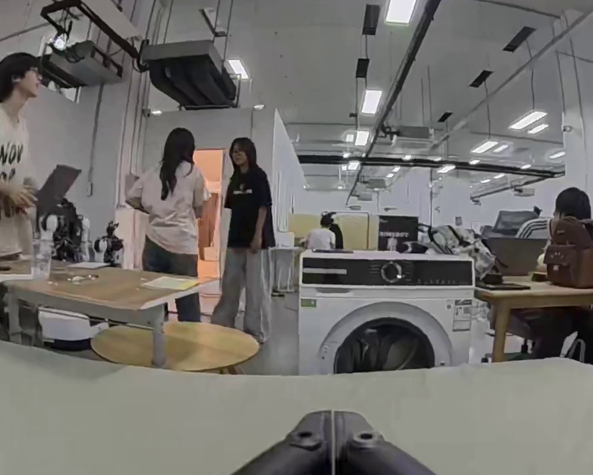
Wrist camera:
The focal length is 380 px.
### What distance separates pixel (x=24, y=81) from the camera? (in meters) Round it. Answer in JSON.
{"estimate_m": 1.4}

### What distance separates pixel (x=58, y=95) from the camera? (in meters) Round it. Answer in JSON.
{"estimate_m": 5.0}

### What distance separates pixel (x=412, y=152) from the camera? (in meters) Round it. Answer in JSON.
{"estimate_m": 8.2}

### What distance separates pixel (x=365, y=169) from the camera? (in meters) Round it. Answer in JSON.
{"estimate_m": 7.8}

